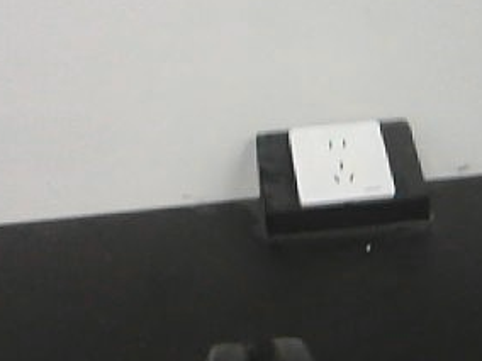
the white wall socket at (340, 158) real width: 3 inches.
